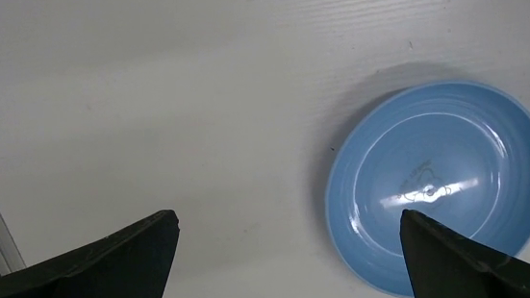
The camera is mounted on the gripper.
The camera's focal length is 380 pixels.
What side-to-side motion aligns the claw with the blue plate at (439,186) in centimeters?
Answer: 13.1 right
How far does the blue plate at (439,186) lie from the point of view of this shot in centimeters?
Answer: 33.9
